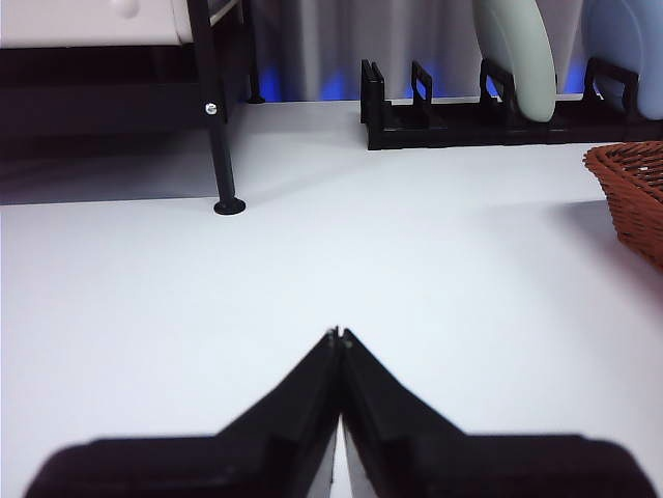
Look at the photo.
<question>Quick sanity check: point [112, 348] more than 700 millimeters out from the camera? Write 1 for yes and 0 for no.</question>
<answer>0</answer>
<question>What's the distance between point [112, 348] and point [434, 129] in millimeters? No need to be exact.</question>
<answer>419 millimeters</answer>
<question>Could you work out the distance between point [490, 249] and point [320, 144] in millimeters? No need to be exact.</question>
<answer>278 millimeters</answer>
